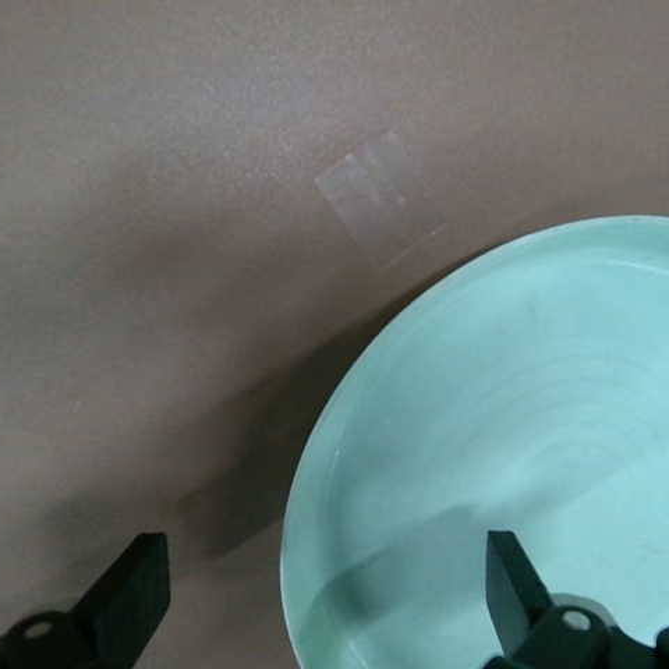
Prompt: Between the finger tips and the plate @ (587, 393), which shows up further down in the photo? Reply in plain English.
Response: The finger tips are further down in the photo.

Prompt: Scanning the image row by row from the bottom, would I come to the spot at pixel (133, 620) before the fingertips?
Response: Yes.

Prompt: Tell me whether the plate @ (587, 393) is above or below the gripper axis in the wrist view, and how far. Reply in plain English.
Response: In the gripper's frame, the plate @ (587, 393)'s up/down displacement from the approach line is 45 mm up.

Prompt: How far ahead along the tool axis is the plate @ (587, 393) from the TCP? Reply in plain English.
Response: The remaining forward travel before the fingers are even with the plate @ (587, 393) is 6 mm.

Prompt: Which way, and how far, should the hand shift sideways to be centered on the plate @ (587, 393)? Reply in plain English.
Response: To be in line with the plate @ (587, 393), the fingertips should slide 80 mm to the right.

